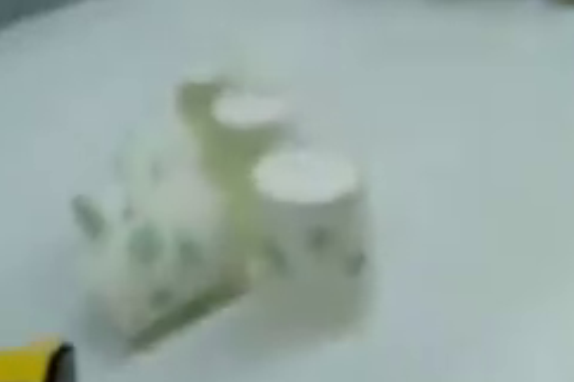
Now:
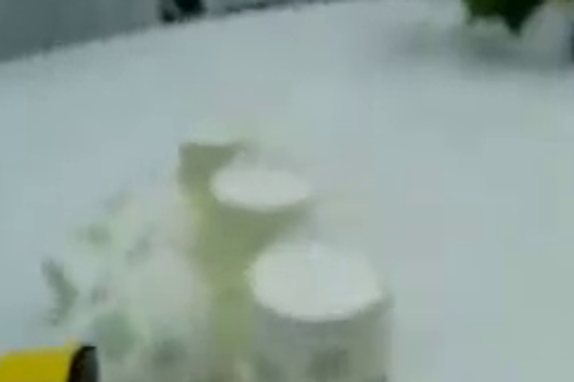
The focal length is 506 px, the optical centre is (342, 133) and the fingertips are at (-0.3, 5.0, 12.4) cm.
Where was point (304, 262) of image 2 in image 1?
[295, 163]
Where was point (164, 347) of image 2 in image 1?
[186, 251]
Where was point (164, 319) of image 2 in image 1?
[185, 225]
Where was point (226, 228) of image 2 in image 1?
[225, 148]
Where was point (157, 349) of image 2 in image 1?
[181, 254]
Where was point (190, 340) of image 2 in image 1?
[207, 244]
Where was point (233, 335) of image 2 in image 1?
[242, 236]
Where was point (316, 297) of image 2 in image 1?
[308, 188]
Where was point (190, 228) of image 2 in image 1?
[195, 152]
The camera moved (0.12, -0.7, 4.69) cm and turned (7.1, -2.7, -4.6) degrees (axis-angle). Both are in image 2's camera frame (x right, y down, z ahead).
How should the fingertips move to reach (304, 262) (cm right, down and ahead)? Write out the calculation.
In image 1: (295, 163)
Lens distortion: too large to triangulate
Depth by eye ≈ 18.7 cm
Right of the camera = (x - centre x) × depth / focal length = (304 - 342) × 18.7 / 506 = -1.4 cm
Down from the camera = (y - centre y) × depth / focal length = (262 - 133) × 18.7 / 506 = 4.8 cm
From the fingertips = (right, down, depth) - fingertips = (-1.4, 4.8, 18.7) - (-0.3, 5.0, 12.4) = (-1.1, -0.2, 6.3) cm
Between the fingers? no
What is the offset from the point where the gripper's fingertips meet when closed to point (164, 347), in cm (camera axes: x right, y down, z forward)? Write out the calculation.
In image 1: (186, 251)
Lens distortion: too large to triangulate
Depth by eye ≈ 18.5 cm
Right of the camera ≈ -7.3 cm
Down from the camera ≈ 8.8 cm
From the fingertips = (right, down, depth) - fingertips = (-7.3, 8.8, 18.5) - (-0.3, 5.0, 12.4) = (-7.0, 3.8, 6.1) cm
Between the fingers? no
